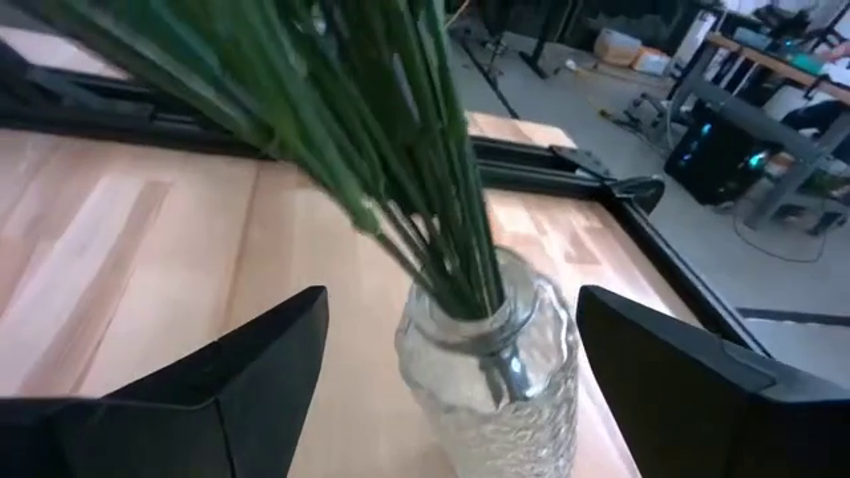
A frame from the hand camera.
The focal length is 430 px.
fingers -> the vase: lateral, vertical, depth? Give it in millimetres. Reply in plain English.
Answer:
Go 6 mm right, 15 mm down and 4 mm back.
